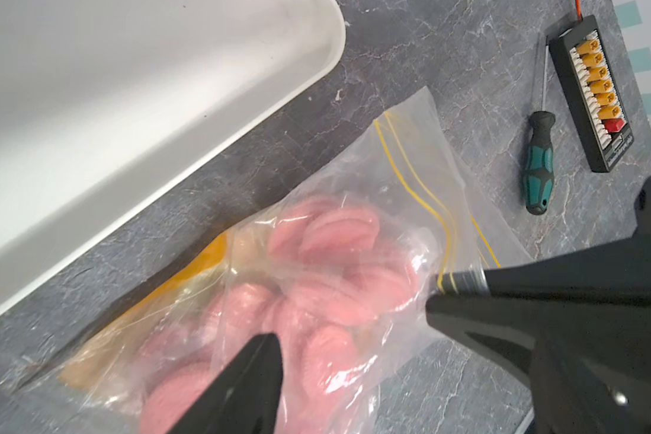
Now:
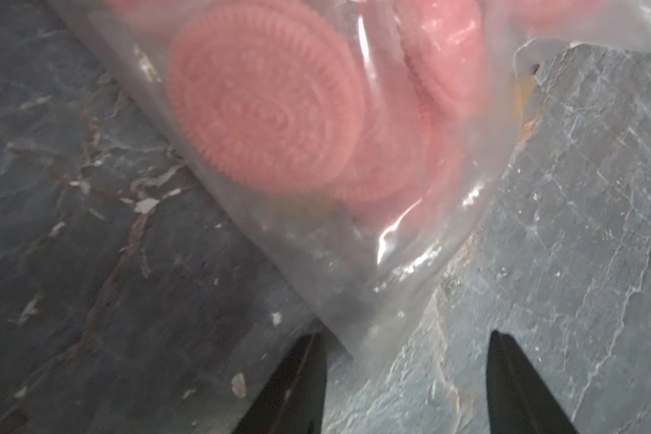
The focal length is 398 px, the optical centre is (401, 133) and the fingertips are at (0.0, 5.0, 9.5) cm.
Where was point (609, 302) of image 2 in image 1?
[436, 405]
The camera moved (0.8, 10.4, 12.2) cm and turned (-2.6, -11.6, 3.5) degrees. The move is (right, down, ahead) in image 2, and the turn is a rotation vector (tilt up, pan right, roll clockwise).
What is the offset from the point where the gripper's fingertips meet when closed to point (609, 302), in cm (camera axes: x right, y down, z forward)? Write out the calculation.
In image 1: (436, 405)
Lens distortion: small, but non-square pixels can throw off triangulation
Estimated depth ~ 16.9 cm
Right of the camera ~ 8.8 cm
Down from the camera ~ 6.7 cm
Offset = (right, down, depth) - fingertips = (8.8, 6.7, 16.9) - (0.0, 5.0, 9.5) = (8.8, 1.7, 7.4) cm
Between the fingers? no
